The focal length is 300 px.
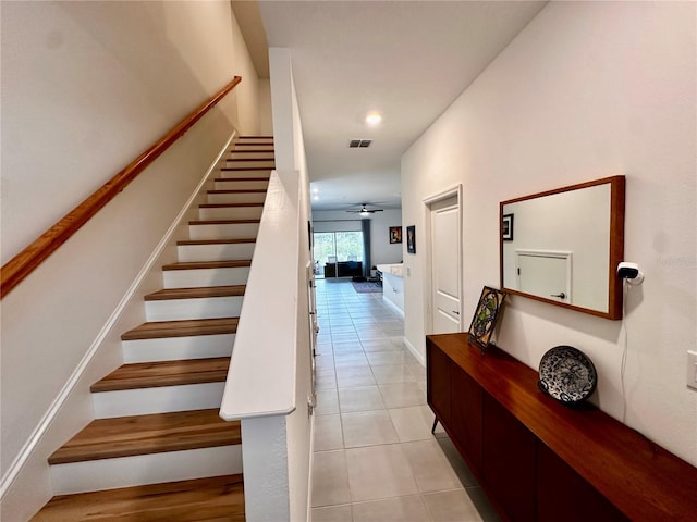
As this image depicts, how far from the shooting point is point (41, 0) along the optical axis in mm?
1273

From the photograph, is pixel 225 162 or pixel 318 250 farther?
pixel 318 250

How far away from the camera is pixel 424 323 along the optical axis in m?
3.42

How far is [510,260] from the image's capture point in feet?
6.04

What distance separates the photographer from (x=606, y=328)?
1.23 meters

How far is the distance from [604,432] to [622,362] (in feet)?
0.89

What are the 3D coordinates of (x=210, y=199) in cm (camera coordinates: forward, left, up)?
(312, 141, 63)

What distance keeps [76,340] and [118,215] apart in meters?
0.71

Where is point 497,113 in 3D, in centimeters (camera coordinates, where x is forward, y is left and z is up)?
(192, -94, 93)

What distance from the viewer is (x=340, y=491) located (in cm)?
184

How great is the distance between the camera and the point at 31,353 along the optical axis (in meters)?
1.19

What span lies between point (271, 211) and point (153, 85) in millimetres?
1466

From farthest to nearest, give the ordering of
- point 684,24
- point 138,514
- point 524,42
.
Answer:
point 524,42
point 138,514
point 684,24

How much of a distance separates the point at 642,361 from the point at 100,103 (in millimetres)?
2730

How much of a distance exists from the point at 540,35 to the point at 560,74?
280mm

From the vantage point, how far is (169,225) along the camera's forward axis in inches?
92.9

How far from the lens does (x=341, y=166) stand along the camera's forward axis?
4.67 meters

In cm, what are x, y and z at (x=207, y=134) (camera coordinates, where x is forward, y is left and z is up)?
(325, 151, 136)

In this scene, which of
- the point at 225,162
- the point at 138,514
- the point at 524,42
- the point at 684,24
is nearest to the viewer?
the point at 684,24

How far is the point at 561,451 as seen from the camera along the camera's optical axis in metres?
1.08

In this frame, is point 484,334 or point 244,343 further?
point 484,334

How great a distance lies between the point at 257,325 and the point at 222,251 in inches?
62.9

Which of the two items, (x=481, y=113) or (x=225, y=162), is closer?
(x=481, y=113)
